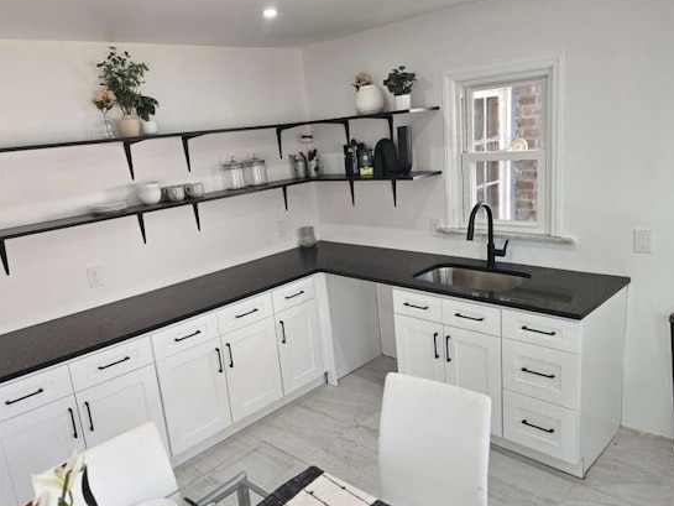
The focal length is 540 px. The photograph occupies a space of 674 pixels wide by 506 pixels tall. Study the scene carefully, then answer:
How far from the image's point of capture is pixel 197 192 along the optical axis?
129 inches

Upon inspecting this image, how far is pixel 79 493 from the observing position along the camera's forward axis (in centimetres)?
163

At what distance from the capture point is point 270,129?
12.6 feet

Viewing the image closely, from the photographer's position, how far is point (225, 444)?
3102mm

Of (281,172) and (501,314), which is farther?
(281,172)

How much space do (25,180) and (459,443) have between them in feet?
8.06

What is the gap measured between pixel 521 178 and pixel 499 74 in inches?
23.4

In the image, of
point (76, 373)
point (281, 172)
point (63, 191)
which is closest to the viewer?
point (76, 373)

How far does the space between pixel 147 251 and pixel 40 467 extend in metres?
1.32

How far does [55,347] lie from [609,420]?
2782mm

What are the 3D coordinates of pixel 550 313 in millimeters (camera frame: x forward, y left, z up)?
(2493, -974, -277)

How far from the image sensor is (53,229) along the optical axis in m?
2.60

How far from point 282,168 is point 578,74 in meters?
2.04

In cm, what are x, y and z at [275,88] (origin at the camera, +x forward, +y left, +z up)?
(388, 45, 119)

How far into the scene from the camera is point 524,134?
10.0 feet

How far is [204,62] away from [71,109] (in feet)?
3.08

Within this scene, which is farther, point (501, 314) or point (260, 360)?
point (260, 360)

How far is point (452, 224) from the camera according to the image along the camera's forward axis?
346 cm

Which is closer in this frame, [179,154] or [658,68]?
[658,68]

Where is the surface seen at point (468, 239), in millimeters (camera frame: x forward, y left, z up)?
(3033, -730, 75)

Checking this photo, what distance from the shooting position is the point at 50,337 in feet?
8.63

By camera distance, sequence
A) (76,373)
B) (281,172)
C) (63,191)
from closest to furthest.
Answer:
(76,373) → (63,191) → (281,172)

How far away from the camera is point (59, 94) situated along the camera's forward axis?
2819 mm
